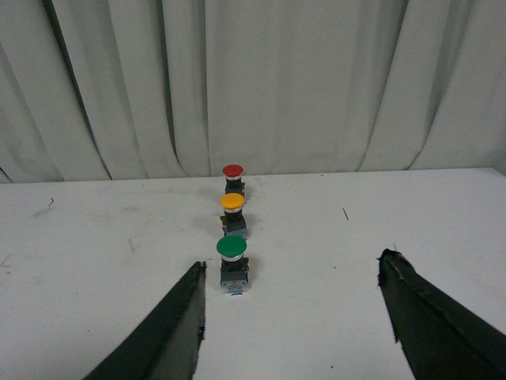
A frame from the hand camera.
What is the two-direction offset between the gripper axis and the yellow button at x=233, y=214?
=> left 4.0 cm, down 20.3 cm
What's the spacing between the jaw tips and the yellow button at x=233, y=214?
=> 39.1 cm
